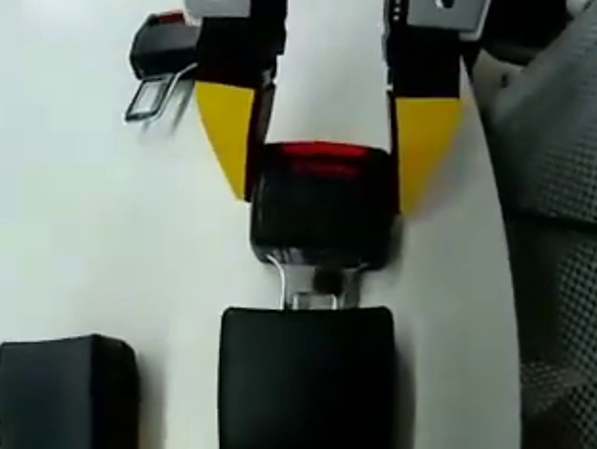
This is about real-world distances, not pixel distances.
<question>Measure how far pixel [388, 243] and pixel [105, 214] are from each other.</question>
<answer>123 millimetres</answer>
<question>Depth of pixel [309, 379] from the viewer?</question>
<answer>101 millimetres</answer>
<question>Say whether pixel [105, 214] sits closer to the lens than pixel [69, 132] does. Reply YES or NO.</question>
<answer>YES</answer>
<question>Could you estimate how far pixel [391, 62] is from the camera?</question>
<answer>117 millimetres</answer>
<question>I want to know how far pixel [388, 243] is from the camera.</question>
<answer>140 millimetres</answer>
<question>Pixel [245, 268] or pixel [96, 381], farther from camera?</question>
<answer>pixel [245, 268]</answer>
<question>Distance from pixel [245, 268] to pixel [69, 132]?</question>
<answer>140 millimetres</answer>
